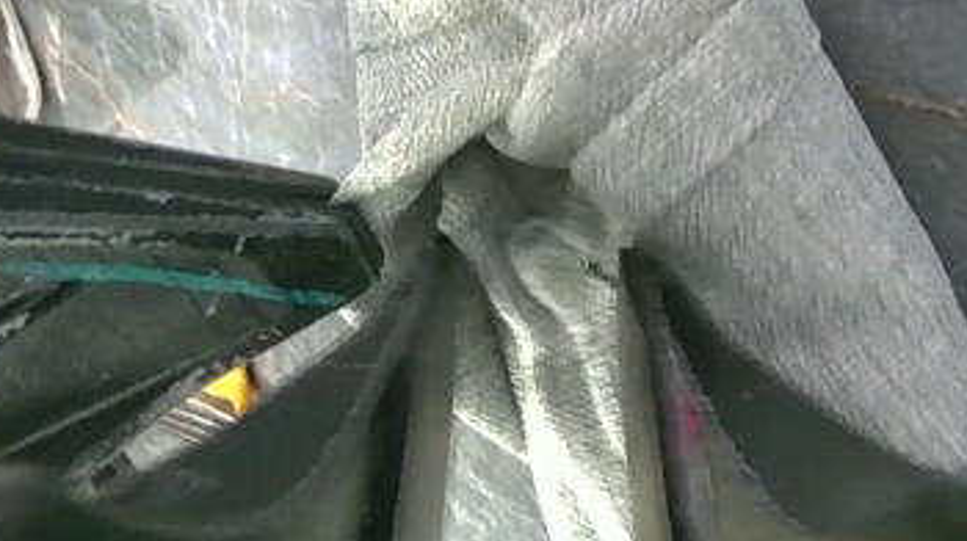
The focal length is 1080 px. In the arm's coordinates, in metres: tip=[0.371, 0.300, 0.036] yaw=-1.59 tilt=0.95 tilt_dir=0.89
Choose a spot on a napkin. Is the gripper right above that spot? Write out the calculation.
Napkin: pixel (777, 153)
Going straight down, the gripper lands at: (536, 277)
Gap right in the picture ~ 0.034 m
Gap up in the picture ~ 0.026 m
Picture right, in the arm's axes = (cos(yaw), sin(yaw)) = (cos(-1.59), sin(-1.59)) = (-0.019, -1.000)
Picture up, in the arm's axes = (-sin(yaw), cos(yaw)) = (1.000, -0.019)
Move = gap right * picture right + gap up * picture up = 0.034 * (-0.019, -1.000) + 0.026 * (1.000, -0.019) = (0.025, -0.034) m
Goal = tip + move = (0.371, 0.300) + (0.025, -0.034) = (0.396, 0.266) m
Length of the move = sqrt(0.025**2 + (-0.034)**2) = 0.042 m
Lined up (within 0.02 m)? 0.042 >= 0.02, so no
